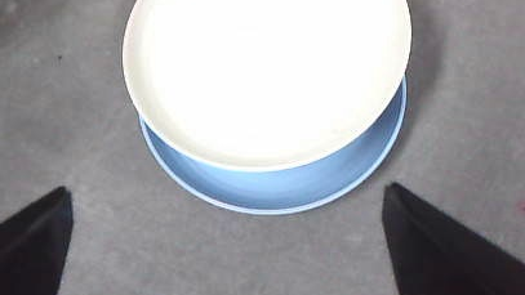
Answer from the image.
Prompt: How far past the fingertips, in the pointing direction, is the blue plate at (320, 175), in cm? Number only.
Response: 24.9

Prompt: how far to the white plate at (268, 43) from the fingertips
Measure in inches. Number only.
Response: 12.5

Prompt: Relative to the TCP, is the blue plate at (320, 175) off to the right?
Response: yep

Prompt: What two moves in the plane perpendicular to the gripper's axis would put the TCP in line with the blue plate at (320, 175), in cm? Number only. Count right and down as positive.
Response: (6.5, 14.9)

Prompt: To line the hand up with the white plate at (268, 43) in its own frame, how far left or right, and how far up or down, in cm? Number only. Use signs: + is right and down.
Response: (3.1, 7.0)

